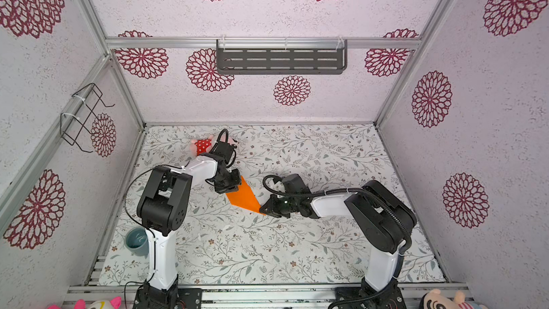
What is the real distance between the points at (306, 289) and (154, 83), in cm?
99.2
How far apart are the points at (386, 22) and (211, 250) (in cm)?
102.2
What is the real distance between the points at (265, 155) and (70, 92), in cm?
74.5
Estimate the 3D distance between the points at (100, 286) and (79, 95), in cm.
60.7
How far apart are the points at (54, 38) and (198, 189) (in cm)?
66.4
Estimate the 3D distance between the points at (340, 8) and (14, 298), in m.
1.253
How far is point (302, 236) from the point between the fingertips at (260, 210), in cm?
17.6
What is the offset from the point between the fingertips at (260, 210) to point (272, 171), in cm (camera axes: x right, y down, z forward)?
5.4, -13.4, 11.9
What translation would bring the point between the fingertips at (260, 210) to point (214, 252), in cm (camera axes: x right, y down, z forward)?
-16.0, 12.1, -9.5
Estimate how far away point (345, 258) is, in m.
0.840
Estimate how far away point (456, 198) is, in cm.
82.4
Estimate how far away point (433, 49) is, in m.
0.926
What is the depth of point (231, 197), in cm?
98.4
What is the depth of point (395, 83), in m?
1.096
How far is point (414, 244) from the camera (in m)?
0.868
